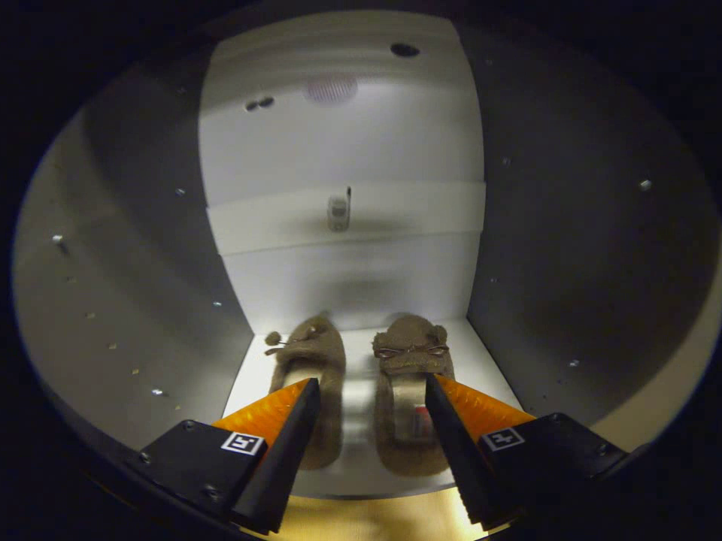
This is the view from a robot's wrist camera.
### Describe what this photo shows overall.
A gripper with two orange-and-black fingers reaches toward a pair of brown shoes with lace-like ties, set side by side on a white surface. Behind them are pale panels with a few small fittings, and grey walls stand on either side. The view is through a wide, round lens with dark corners.

### Is it point [552, 380] or point [268, 338] that's farther from the camera?
point [268, 338]

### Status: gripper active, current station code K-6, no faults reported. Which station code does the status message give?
The status message gives the station code as K-6.

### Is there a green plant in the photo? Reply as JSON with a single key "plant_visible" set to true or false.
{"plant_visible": false}

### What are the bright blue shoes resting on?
The shoes are brown, not bright blue, and they rest on a white surface.

### I'm trying to figure out if point [350, 351] or the point seen at [346, 150] is closer to the camera. Which?
the point seen at [346, 150]

### What's the camera depth reading for the small metal fitting seen at [339, 210] in cm?
26.4 centimetres

